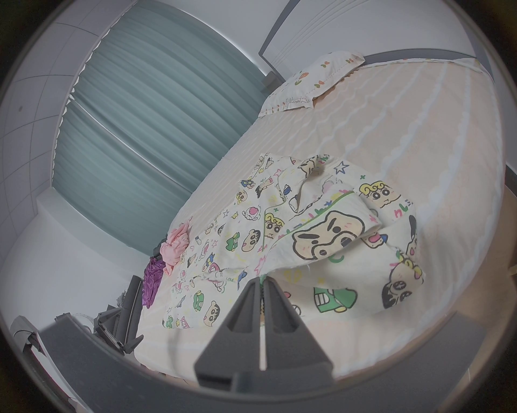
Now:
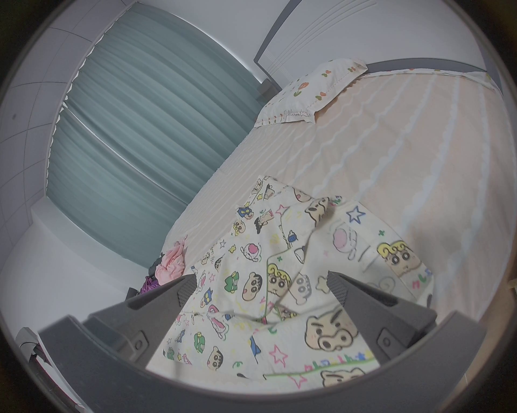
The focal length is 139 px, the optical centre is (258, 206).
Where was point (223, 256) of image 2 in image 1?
[226, 223]
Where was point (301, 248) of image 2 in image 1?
[294, 197]
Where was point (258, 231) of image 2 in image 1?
[258, 196]
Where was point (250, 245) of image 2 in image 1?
[251, 208]
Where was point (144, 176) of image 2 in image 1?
[150, 165]
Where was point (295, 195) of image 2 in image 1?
[291, 161]
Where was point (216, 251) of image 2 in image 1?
[219, 220]
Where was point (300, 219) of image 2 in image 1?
[293, 174]
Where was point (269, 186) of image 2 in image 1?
[269, 159]
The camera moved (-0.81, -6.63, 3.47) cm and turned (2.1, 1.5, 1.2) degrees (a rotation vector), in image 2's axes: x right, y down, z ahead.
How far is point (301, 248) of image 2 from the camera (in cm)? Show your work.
Match in image 1: (294, 197)
Lens distortion: small
Corrected for the turn = (294, 197) rotated by (-2.1, -1.5, -1.2) degrees = (290, 201)
Parallax in y = 201 - 248 = -47 px
Pixels from centre = 201 - 206 = -5 px
Depth = (focal length * move down - pixels from centre * move ahead) / parallax = (139 * (-6.63) - (-5) * 3.47) / (-47) = (-921.57 - (-17.35)) / (-47) = -904.22 / (-47) = 19.2 cm
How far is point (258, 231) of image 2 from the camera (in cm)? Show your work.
Match in image 1: (258, 196)
Lens distortion: small
Corrected for the turn = (258, 196) rotated by (-2.1, -1.5, -1.2) degrees = (254, 201)
Parallax in y = 201 - 231 = -30 px
Pixels from centre = 201 - 206 = -5 px
Depth = (focal length * move down - pixels from centre * move ahead) / parallax = (139 * (-6.63) - (-5) * 3.47) / (-30) = (-921.57 - (-17.35)) / (-30) = -904.22 / (-30) = 30.1 cm
